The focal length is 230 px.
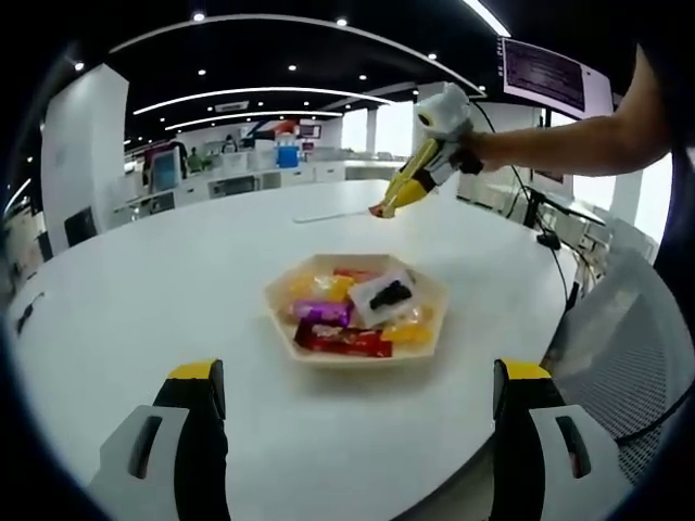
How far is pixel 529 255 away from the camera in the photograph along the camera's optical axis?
0.46m

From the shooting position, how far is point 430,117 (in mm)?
260

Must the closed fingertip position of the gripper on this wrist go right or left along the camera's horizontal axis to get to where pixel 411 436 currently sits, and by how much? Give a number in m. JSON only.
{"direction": "right", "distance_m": 0.045}

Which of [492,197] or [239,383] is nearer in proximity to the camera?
[239,383]

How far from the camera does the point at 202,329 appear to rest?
225 mm

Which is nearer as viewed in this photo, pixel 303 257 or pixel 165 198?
pixel 303 257

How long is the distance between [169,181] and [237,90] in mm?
3437

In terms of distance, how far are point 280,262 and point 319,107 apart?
6.93 meters

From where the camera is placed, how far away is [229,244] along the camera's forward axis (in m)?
0.45

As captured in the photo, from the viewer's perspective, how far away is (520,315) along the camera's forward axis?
266mm

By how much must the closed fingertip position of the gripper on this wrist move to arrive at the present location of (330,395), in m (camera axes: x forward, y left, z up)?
(0.049, 0.020, -0.063)

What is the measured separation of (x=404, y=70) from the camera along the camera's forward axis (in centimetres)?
325.7

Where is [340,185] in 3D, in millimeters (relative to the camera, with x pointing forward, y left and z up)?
(1125, 82, 402)

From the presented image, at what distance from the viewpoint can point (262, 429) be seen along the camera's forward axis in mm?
136

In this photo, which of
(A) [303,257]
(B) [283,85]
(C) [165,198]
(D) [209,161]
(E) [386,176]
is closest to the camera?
(A) [303,257]

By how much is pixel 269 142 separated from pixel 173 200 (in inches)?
48.07

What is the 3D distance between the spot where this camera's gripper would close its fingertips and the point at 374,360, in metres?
0.07

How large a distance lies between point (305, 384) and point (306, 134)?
5505 mm

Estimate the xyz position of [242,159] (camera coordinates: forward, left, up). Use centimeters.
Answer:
(197.8, 117.1, 107.8)

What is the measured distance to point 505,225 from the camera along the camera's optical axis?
0.67 meters

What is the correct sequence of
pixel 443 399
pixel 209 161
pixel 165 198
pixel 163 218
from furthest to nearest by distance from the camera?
pixel 209 161 > pixel 165 198 > pixel 163 218 > pixel 443 399

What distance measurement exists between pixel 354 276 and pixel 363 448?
220 mm

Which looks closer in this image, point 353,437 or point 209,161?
point 353,437

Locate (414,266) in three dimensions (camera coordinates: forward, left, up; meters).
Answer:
(0.389, -0.100, -0.005)

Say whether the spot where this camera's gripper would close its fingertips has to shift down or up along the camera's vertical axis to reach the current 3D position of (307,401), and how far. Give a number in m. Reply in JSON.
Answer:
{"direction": "down", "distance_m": 0.066}

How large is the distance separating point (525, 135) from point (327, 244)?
41.7cm

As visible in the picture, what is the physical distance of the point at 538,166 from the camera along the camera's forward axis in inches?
9.96
